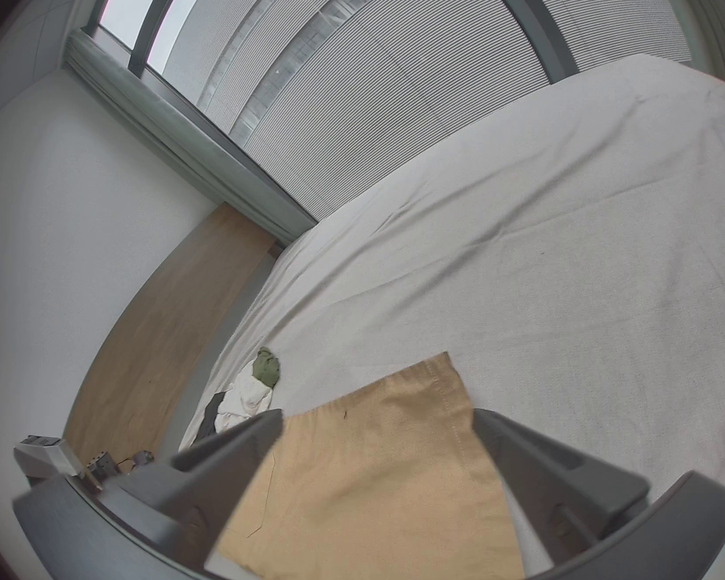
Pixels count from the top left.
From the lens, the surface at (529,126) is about 36.6 centimeters away.
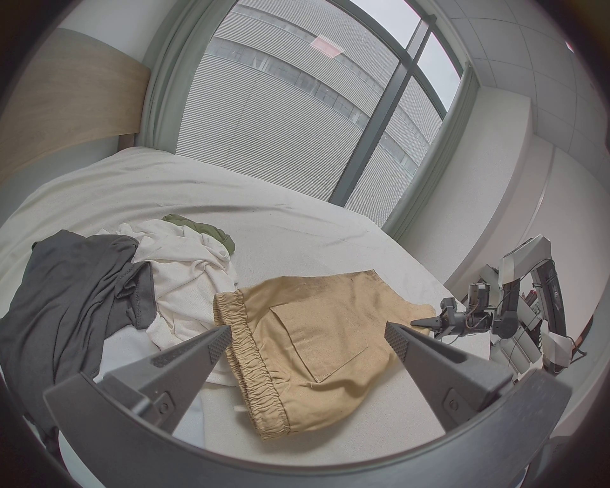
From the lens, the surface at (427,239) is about 164.4 centimeters away.
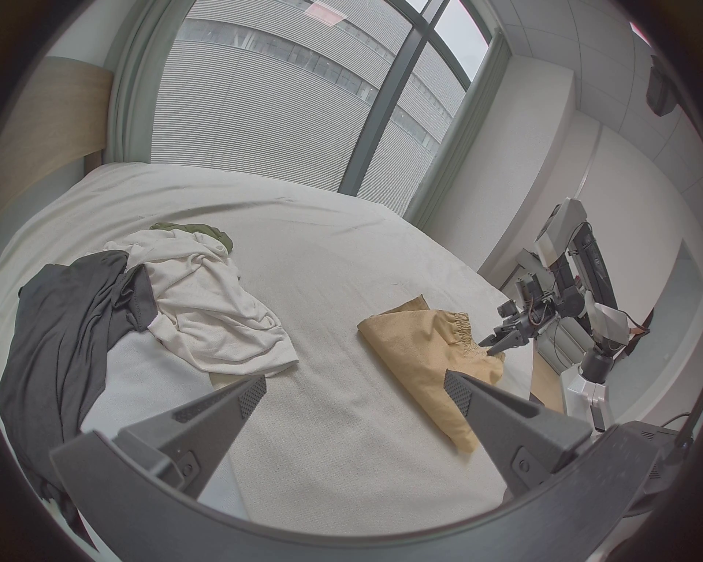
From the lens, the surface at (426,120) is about 125.3 centimeters away.
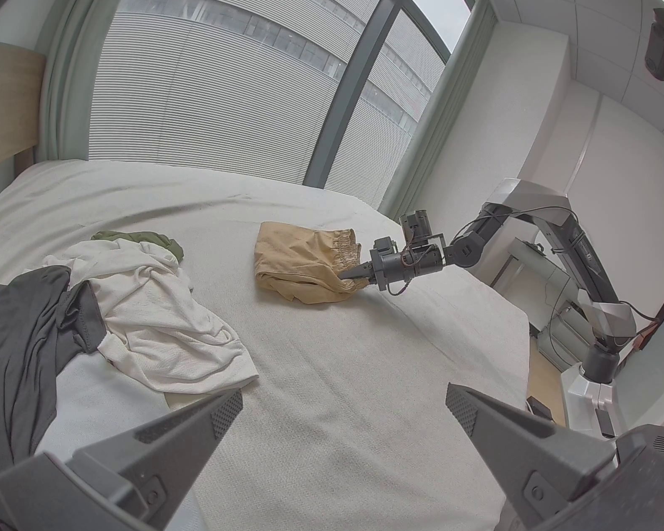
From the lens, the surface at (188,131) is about 88.9 centimeters away.
